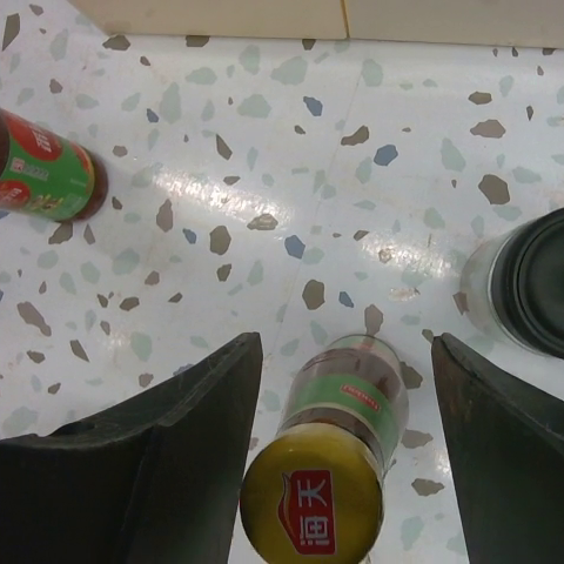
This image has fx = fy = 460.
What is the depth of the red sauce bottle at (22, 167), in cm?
25.0
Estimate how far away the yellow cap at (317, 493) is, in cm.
10.8
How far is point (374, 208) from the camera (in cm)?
29.2
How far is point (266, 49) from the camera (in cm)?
30.1
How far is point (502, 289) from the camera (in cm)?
18.5
